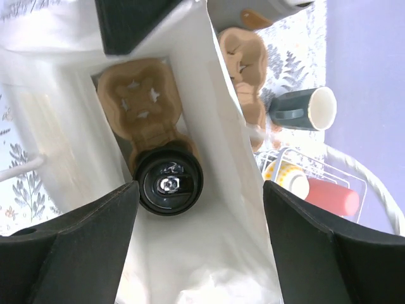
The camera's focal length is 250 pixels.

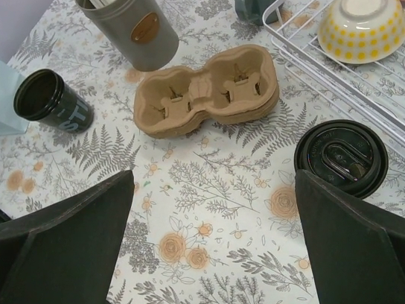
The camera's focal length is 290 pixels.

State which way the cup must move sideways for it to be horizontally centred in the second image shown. right
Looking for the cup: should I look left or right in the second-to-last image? right
